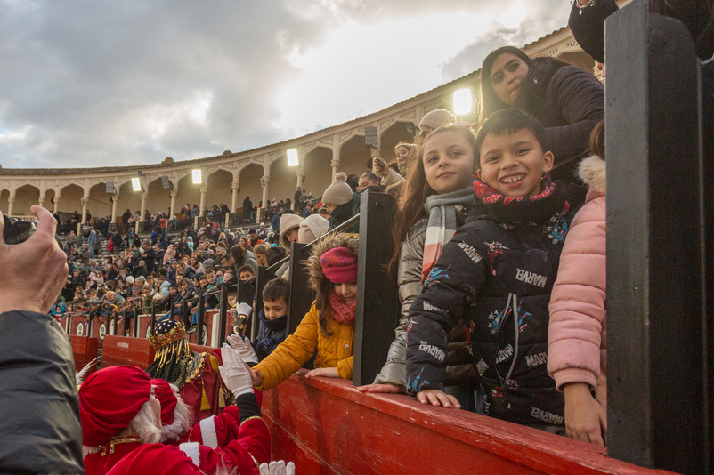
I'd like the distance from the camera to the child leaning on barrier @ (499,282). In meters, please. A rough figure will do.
I'd estimate 1.3 metres.
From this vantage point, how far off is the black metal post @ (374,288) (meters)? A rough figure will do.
It's roughly 1.8 metres from the lens.
